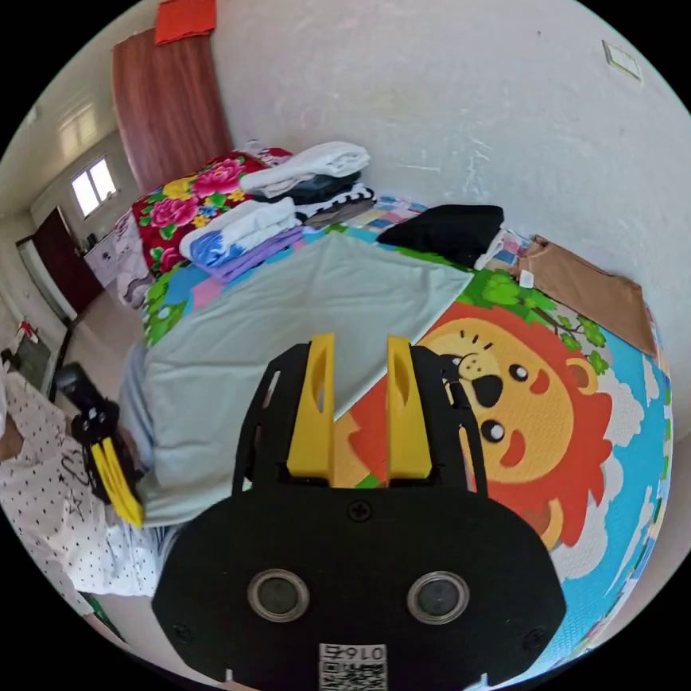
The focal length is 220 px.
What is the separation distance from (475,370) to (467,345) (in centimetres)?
5.7

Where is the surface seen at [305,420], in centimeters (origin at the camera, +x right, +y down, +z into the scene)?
(-1.4, 2.6, 7.5)

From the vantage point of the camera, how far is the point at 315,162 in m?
0.623

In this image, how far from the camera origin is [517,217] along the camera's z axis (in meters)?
0.626

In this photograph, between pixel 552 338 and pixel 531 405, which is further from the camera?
pixel 552 338

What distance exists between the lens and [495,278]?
0.497 m

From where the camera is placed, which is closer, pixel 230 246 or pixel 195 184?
pixel 230 246

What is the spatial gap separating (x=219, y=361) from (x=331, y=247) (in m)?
0.475

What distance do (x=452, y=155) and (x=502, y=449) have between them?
1.004 metres

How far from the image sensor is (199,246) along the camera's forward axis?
2.050 feet

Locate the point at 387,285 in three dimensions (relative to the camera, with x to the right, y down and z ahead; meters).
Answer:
(0.099, -0.143, 0.514)

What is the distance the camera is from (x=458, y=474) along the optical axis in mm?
56

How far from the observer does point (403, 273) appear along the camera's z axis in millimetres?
531

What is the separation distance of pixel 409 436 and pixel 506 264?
706 millimetres

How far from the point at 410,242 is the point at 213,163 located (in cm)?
142.7

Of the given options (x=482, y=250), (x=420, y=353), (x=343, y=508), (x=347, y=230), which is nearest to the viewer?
(x=343, y=508)

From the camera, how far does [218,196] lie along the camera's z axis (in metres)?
0.938

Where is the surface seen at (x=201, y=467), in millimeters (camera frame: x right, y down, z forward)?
(-236, 197, 293)

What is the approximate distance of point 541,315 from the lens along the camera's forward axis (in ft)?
1.273

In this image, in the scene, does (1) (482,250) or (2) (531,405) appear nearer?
(2) (531,405)

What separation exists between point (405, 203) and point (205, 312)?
97.1 centimetres

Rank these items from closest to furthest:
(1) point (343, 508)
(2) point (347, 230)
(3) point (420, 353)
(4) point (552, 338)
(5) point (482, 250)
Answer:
(1) point (343, 508)
(3) point (420, 353)
(4) point (552, 338)
(5) point (482, 250)
(2) point (347, 230)

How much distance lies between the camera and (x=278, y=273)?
62.1 centimetres
